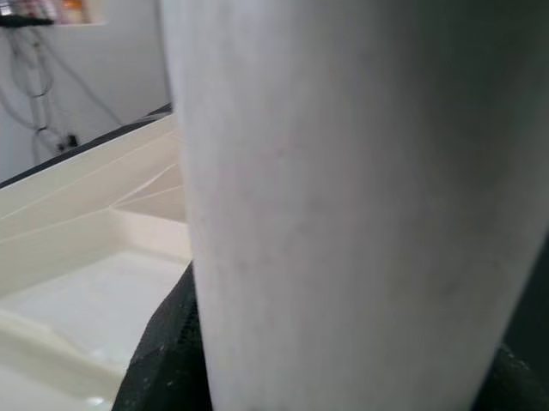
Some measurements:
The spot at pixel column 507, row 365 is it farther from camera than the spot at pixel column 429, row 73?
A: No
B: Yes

B: Yes

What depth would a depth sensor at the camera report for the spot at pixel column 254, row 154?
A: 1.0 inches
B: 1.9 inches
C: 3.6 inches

B: 1.9 inches

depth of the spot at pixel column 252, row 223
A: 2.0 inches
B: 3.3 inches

A: 2.0 inches

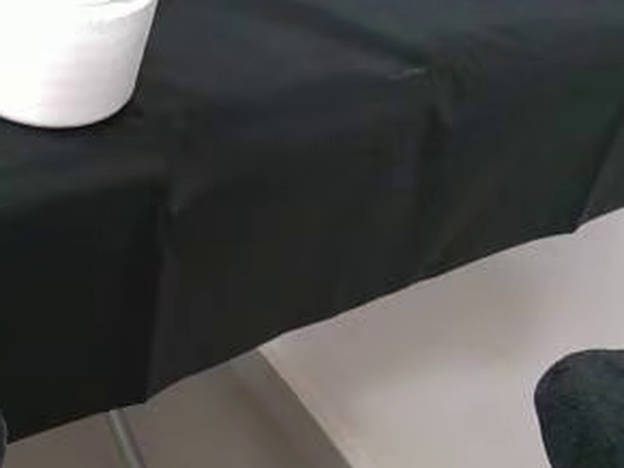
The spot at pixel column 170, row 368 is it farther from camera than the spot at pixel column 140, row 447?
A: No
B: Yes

A: No

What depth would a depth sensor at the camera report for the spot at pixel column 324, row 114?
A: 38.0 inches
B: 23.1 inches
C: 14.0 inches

C: 14.0 inches

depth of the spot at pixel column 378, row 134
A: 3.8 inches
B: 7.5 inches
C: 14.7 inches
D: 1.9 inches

C: 14.7 inches

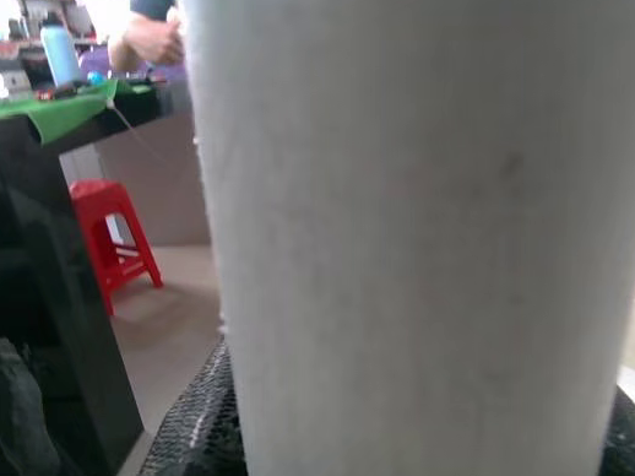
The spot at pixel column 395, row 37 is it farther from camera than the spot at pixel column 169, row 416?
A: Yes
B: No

B: No

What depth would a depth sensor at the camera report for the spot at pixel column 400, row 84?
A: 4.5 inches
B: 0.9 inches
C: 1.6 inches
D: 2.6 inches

C: 1.6 inches

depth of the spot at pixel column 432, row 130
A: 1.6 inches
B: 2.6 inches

A: 1.6 inches

